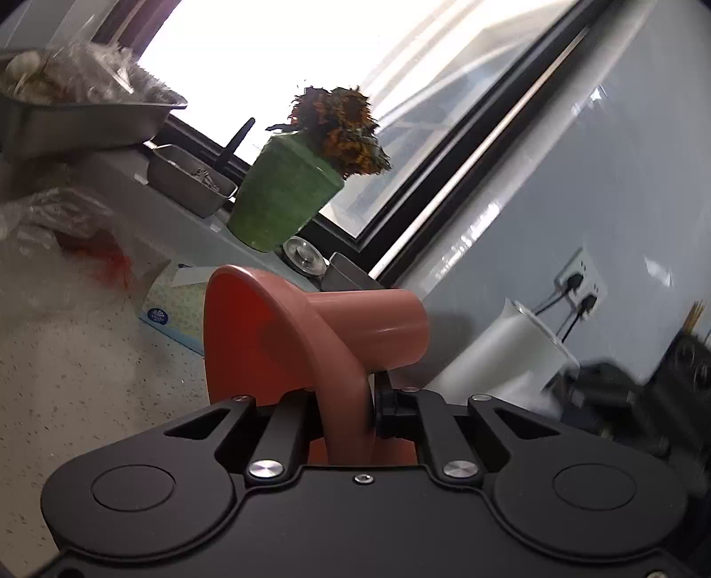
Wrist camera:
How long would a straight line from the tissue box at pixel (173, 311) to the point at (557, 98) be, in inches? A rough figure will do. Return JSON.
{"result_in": 29}
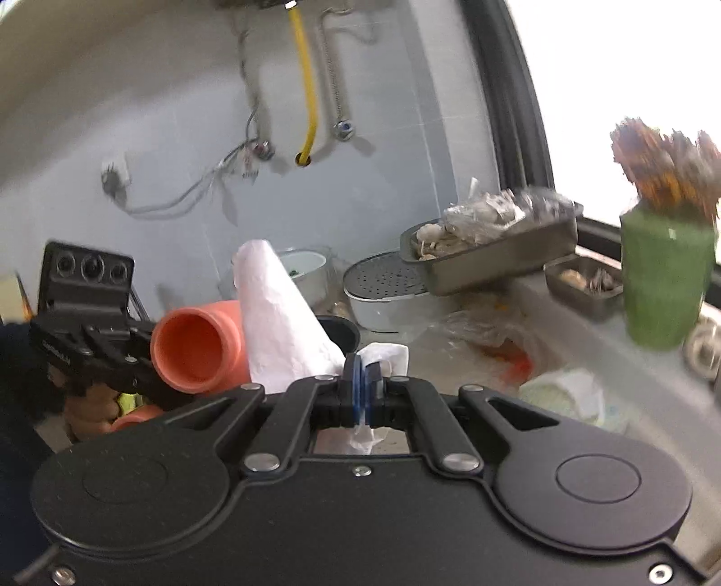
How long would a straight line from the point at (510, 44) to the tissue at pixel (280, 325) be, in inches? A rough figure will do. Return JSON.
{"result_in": 29}
